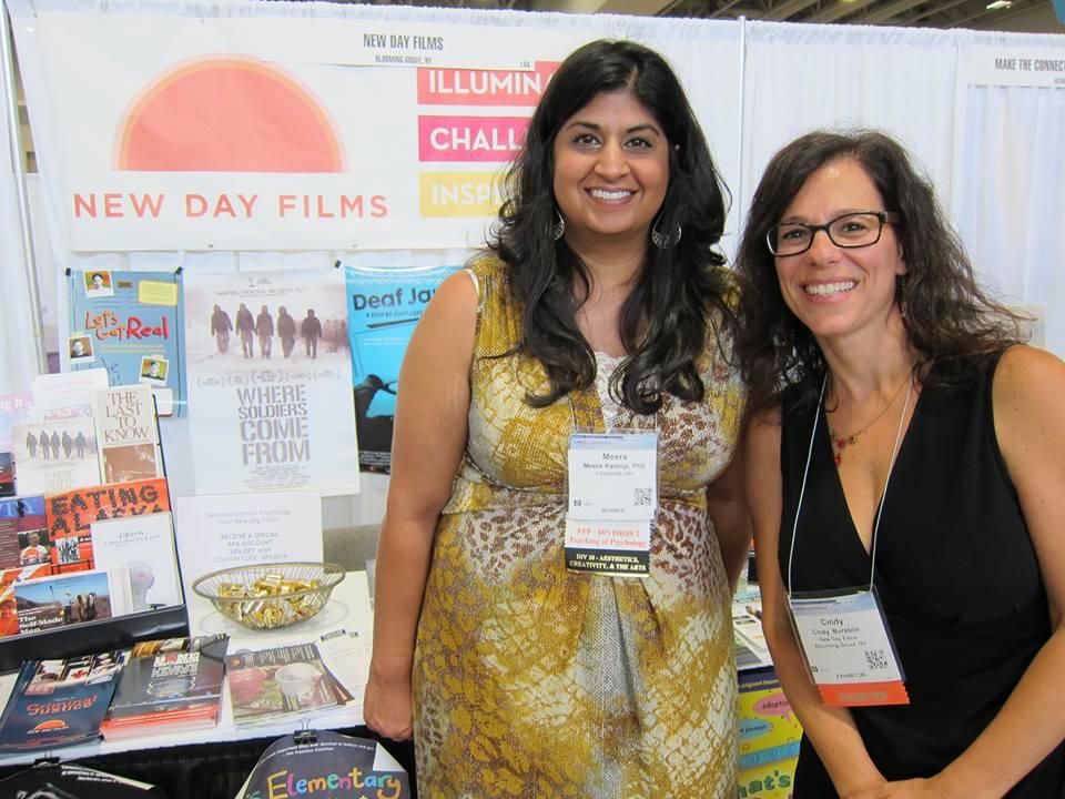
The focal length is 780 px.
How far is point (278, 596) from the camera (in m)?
1.93
